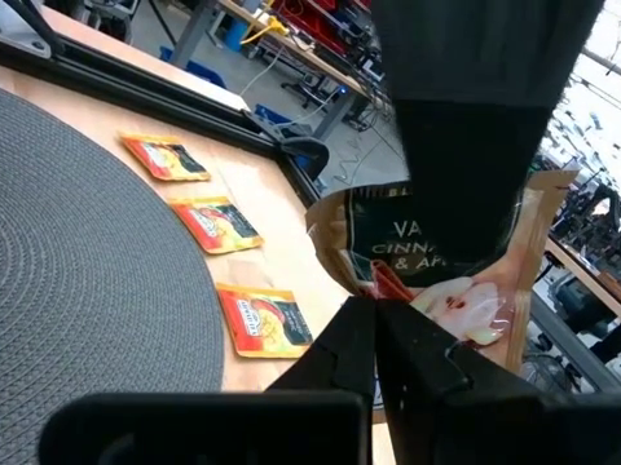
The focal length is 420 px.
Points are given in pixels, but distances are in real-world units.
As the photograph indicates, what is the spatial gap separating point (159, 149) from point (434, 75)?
38.4 centimetres

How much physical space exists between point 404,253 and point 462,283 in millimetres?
18

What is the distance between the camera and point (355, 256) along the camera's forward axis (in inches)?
4.12

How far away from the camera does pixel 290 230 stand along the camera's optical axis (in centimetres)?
45.8

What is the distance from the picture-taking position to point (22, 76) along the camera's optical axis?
0.372 metres

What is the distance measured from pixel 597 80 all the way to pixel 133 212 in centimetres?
449.3

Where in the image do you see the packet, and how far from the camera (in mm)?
(493, 279), 105 mm

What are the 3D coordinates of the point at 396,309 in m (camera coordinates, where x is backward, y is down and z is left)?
(-0.090, 0.017, -0.019)

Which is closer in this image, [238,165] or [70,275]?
[70,275]

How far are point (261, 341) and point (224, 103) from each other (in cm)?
39.6

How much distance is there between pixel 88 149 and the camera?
35.0 cm

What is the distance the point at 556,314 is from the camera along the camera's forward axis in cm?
245.3

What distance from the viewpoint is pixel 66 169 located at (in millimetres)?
316

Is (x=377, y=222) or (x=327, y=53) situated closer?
(x=377, y=222)

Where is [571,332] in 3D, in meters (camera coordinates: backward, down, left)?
(-2.243, 0.559, -1.454)

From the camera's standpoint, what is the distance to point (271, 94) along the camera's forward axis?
341.3 cm

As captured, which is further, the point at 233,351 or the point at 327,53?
the point at 327,53

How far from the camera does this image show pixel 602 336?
7.438ft
